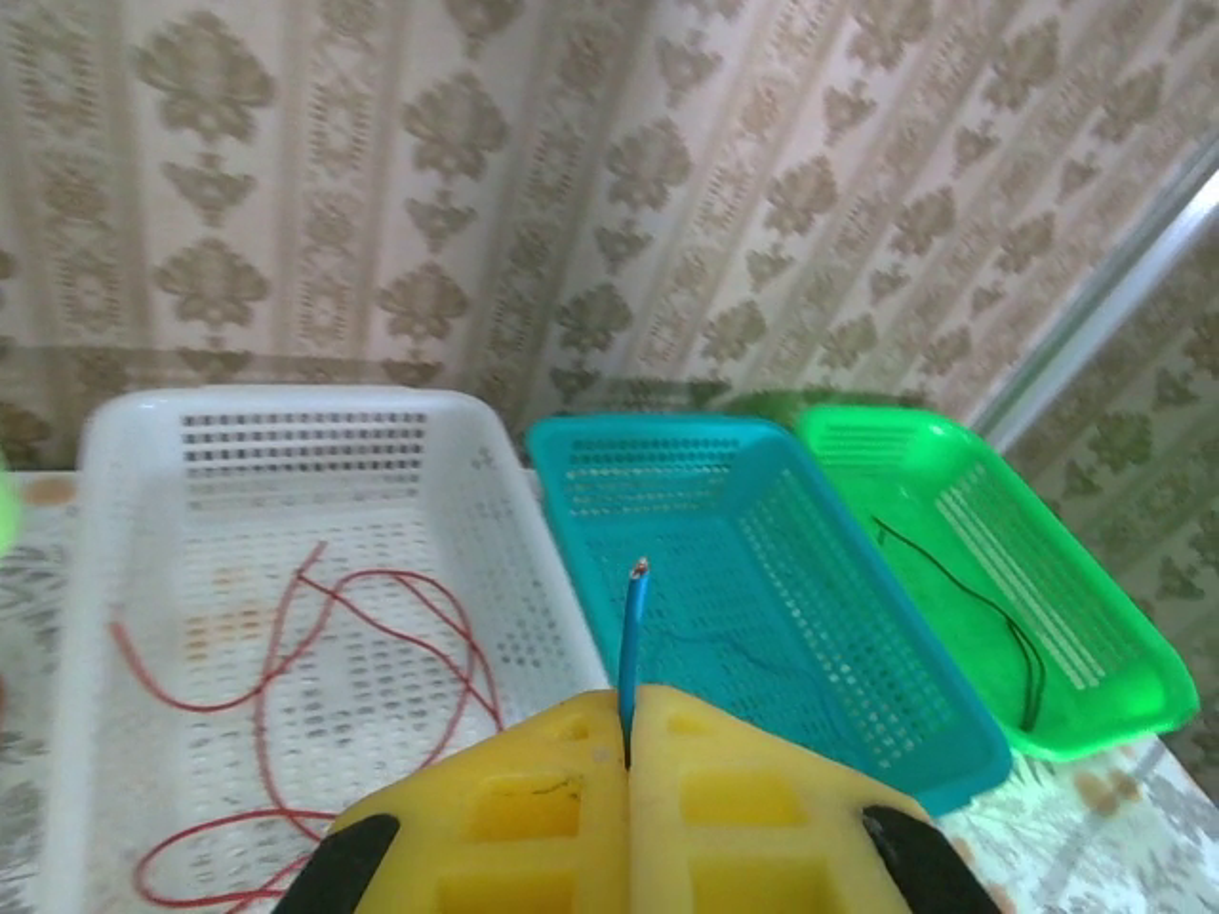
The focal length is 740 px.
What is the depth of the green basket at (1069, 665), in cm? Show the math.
Real size: about 37.2 cm
Edge pixels: (894, 409), (1123, 741)
Size in the image = sqrt((1123 - 894)^2 + (741 - 409)^2) = 403 px
Distance from the camera = focal length * real size / size in the image = 740 * 37.2 / 403 = 68.3 cm
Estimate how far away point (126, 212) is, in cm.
44.7
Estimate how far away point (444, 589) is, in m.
0.557
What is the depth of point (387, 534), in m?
0.581
